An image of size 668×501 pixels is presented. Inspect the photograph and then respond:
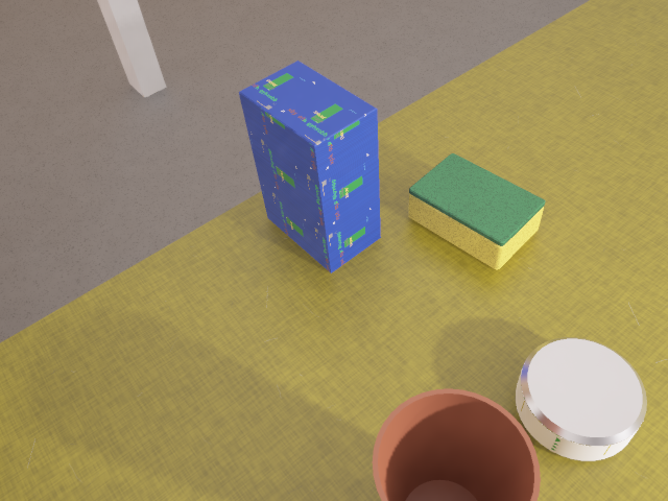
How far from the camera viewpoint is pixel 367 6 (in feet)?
8.741

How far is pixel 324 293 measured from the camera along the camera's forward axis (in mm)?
539

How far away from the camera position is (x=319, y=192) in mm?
475

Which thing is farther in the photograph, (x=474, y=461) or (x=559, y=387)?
(x=559, y=387)

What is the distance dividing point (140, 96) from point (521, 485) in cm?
230.5

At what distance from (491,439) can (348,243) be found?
232mm

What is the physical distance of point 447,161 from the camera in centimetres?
58.2

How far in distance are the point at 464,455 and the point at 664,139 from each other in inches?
17.28

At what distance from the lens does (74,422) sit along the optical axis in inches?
18.72

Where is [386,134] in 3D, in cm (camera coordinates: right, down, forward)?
(5.9, -13.1, 67.7)

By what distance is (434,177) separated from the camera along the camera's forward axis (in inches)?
22.37

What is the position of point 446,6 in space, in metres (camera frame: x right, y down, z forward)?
(0.487, -1.058, 2.612)

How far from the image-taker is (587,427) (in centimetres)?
40.5

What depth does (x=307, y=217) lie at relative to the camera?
523mm

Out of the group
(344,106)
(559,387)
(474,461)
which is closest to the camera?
(474,461)

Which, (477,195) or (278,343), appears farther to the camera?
(477,195)

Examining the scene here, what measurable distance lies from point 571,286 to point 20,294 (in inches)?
64.99
